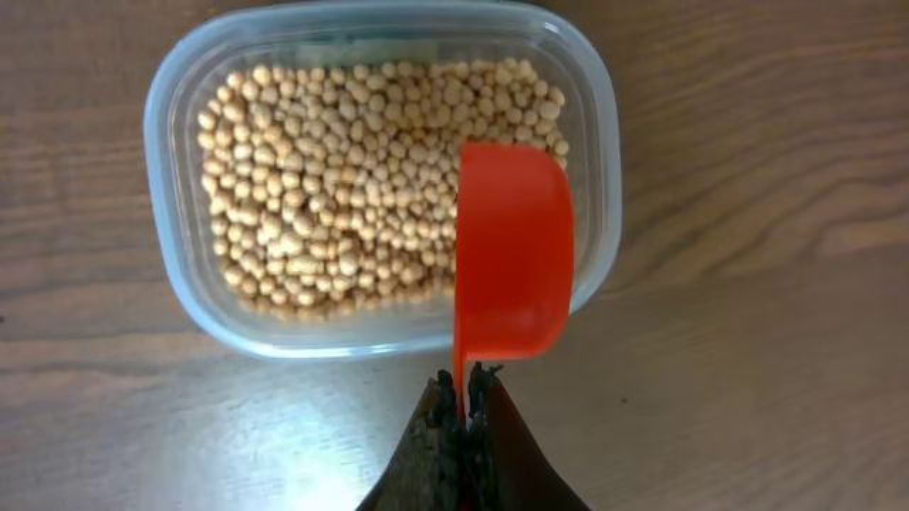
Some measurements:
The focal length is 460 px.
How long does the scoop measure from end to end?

close to 4.9 cm

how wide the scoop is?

2.6 cm or so.

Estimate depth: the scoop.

9.8 cm.

